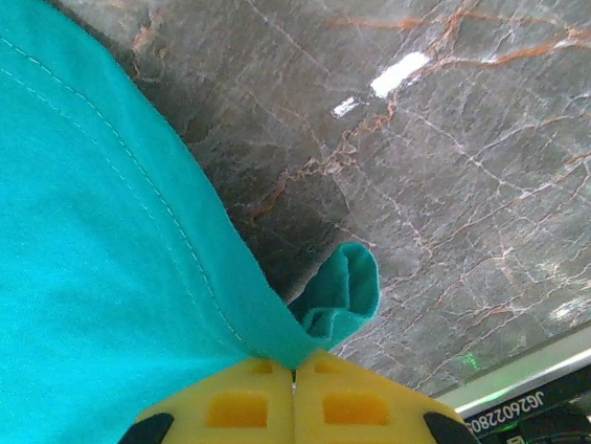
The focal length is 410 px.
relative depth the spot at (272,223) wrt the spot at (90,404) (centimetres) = -3
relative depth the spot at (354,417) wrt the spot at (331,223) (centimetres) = -5
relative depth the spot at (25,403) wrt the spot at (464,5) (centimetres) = 6
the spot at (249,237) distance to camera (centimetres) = 12
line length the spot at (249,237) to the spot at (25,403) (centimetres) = 11
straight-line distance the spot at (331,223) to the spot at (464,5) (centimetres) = 6
